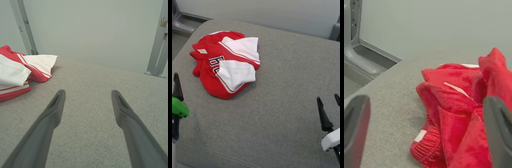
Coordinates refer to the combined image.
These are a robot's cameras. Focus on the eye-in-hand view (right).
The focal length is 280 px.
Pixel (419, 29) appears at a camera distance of 0.889 m.
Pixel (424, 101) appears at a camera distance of 0.302 m.
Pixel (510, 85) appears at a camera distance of 0.252 m.
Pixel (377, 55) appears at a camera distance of 1.033 m.
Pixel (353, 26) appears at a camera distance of 0.986 m.
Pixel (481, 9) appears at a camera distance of 0.769 m.
